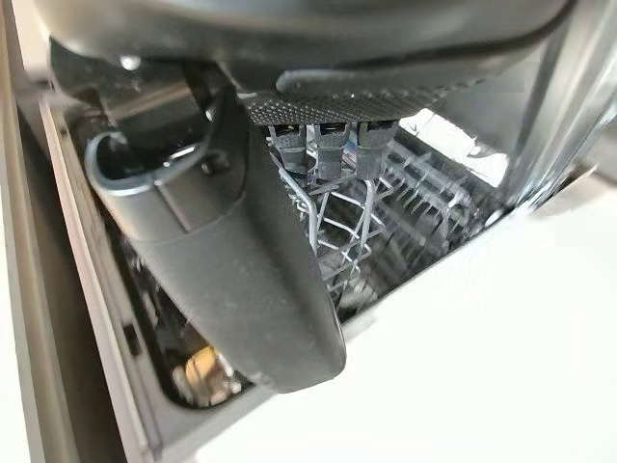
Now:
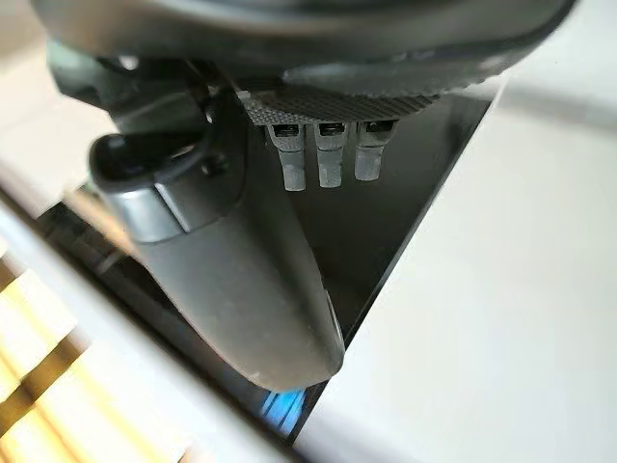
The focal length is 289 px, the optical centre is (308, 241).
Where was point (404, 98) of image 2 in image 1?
on the gripper
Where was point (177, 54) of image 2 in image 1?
on the gripper
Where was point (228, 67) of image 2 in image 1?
on the gripper
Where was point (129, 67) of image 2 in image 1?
on the gripper
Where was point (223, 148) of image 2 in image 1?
on the gripper
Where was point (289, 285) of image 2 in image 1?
on the gripper
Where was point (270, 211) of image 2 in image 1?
on the gripper
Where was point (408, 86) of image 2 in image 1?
on the gripper
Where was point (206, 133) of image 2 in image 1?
on the gripper
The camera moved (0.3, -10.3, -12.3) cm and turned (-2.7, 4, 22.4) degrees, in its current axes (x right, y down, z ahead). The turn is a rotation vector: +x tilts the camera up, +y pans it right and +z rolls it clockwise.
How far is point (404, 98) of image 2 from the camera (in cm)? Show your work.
In image 1: it moves with the camera, so can't triangulate
Depth: about 7.4 cm
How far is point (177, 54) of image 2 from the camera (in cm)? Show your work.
In image 1: it moves with the camera, so can't triangulate
Depth: about 4.5 cm
